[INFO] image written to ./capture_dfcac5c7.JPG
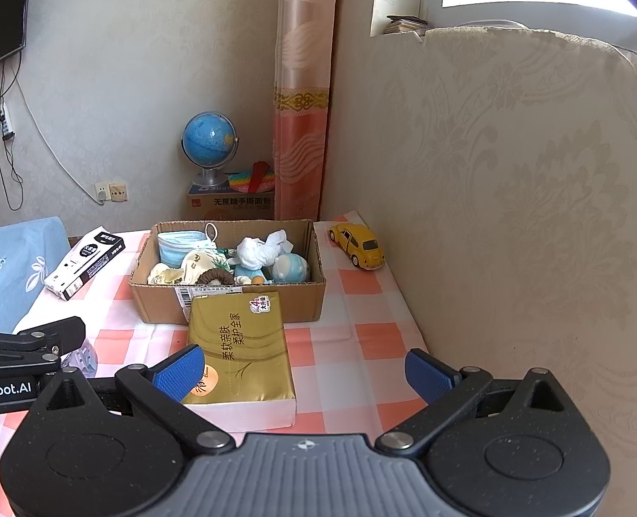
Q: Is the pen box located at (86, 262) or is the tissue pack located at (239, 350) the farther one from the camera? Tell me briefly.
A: Farther: the pen box
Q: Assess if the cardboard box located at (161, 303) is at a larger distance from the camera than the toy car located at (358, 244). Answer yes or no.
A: No
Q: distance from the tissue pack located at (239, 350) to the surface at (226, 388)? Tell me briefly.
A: Roughly 1.6 inches.
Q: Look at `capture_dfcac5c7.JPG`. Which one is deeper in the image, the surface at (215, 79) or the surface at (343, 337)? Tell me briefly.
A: Farther: the surface at (215, 79)
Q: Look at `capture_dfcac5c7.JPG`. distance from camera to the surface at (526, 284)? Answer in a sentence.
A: The camera is 8.4 inches from the surface at (526, 284).
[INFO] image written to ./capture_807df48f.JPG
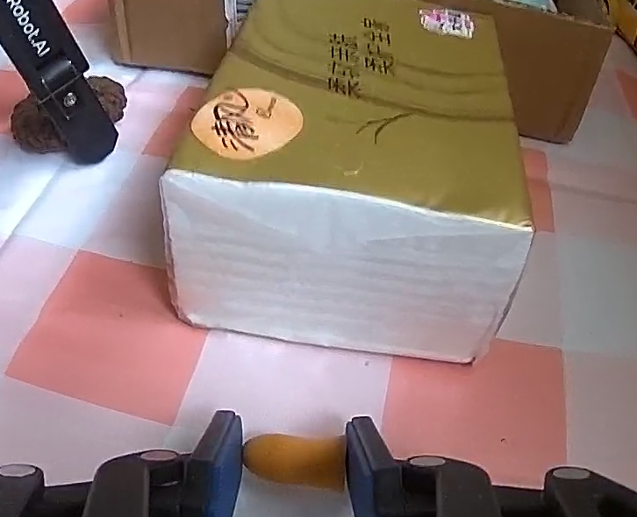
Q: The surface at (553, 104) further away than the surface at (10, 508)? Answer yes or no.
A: Yes
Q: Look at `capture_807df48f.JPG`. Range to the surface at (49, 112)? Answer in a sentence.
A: I'd estimate 7.4 inches.
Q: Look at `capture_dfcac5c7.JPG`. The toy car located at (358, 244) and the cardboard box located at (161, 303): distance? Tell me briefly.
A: Close to 11.5 inches.
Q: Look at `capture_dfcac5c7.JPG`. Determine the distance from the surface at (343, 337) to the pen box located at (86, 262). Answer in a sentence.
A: That's roughly 16.5 inches.
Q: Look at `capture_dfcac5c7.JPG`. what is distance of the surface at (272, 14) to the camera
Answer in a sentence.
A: I'd estimate 36.6 inches.
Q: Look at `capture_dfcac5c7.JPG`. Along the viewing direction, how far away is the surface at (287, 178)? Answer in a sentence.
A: The depth is 36.1 inches.
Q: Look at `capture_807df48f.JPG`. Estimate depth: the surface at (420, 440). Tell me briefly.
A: 7.0 inches from the camera.
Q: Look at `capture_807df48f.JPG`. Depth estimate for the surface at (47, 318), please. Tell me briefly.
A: 7.7 inches.
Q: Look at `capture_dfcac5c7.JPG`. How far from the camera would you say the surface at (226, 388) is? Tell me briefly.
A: Maybe 9.1 inches.
